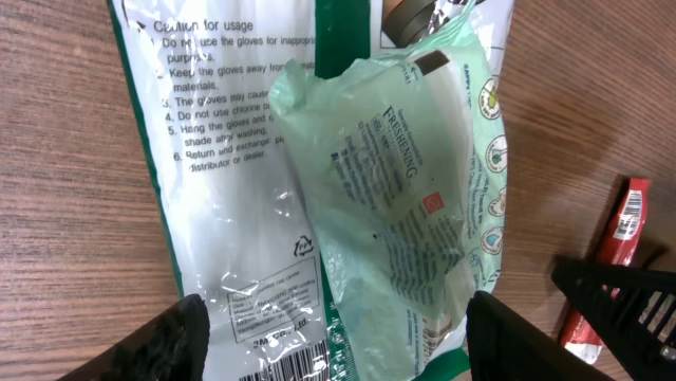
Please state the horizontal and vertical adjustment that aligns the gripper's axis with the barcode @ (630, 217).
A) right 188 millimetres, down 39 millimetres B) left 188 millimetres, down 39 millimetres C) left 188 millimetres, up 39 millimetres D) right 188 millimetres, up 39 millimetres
A)
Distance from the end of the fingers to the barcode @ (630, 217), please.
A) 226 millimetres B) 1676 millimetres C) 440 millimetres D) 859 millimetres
A)
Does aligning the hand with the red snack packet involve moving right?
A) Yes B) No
A)
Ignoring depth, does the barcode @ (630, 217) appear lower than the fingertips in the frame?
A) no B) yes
A)
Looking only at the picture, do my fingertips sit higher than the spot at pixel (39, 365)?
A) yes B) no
A)
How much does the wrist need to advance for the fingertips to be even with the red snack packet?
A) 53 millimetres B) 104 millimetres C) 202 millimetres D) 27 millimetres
B)
